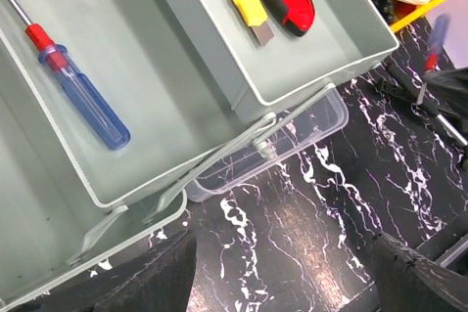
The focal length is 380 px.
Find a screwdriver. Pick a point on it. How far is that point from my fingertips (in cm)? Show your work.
Where the fingertips would meet: pixel (282, 239), depth ≈ 14.9 cm
Screwdriver: pixel (77, 87), depth ≈ 30.9 cm
Forward = object depth − fingertip depth = 30.9 − 14.9 = 16.0 cm
Right of the fingertips ≈ -16.9 cm
Down from the fingertips ≈ -10.3 cm
Total distance = √(forward² + right² + down²) = √(16.0² + (-16.9)² + (-10.3)²) = 25.4 cm
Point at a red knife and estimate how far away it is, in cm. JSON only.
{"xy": [287, 0], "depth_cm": 34.0}
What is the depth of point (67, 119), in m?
0.312
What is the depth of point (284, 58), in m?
0.345
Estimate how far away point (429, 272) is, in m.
0.099
